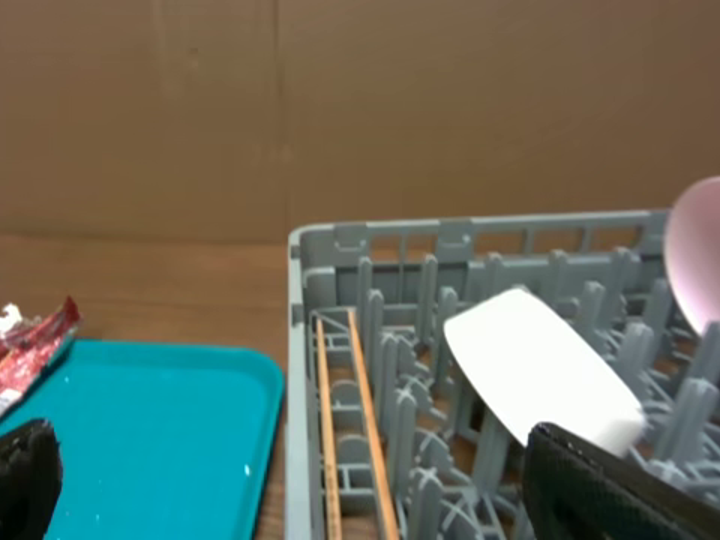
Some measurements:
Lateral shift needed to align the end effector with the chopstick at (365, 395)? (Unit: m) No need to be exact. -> 0.05 to the right
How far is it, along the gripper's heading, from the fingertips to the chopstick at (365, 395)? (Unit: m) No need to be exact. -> 0.20
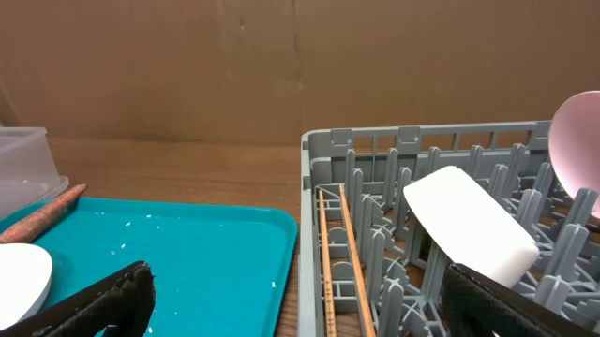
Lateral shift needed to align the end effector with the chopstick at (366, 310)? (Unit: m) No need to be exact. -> 0.05 to the right
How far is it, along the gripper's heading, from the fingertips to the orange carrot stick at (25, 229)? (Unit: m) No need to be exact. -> 0.24
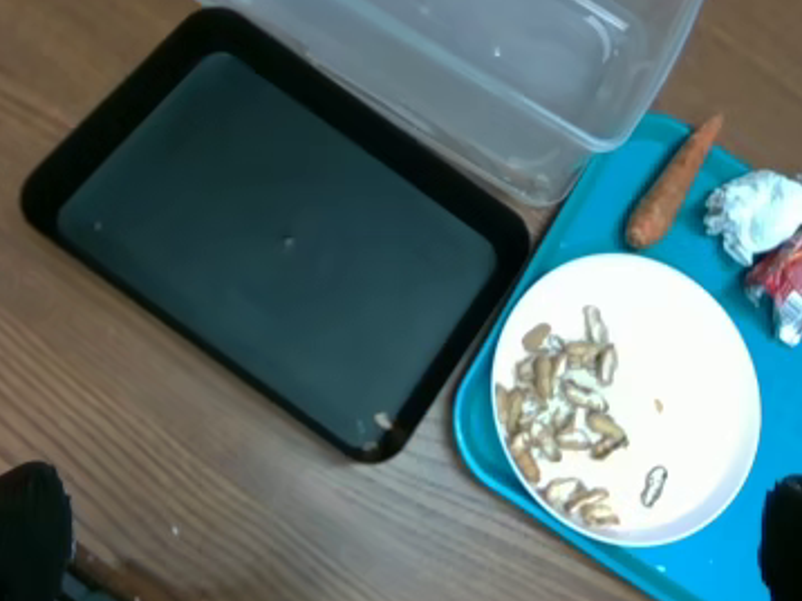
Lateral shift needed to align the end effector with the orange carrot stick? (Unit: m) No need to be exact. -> 0.16 to the right
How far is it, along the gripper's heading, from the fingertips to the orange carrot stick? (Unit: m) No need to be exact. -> 0.39
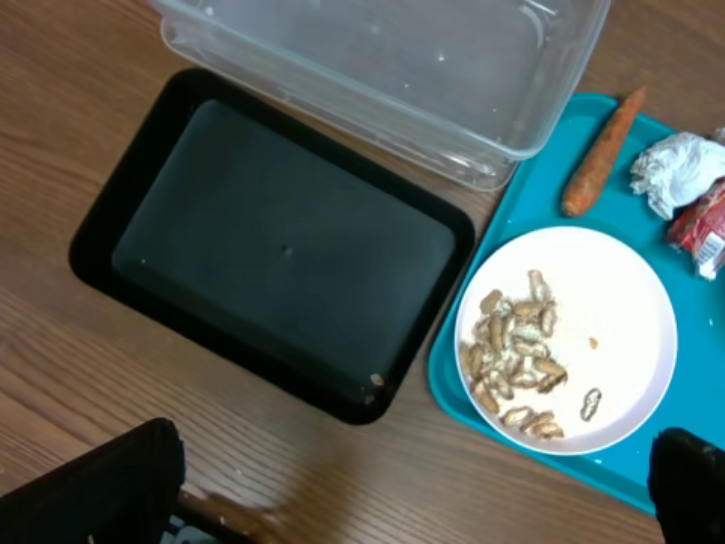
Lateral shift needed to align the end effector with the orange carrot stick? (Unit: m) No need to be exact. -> 0.14 to the right
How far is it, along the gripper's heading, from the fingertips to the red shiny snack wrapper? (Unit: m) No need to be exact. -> 0.31
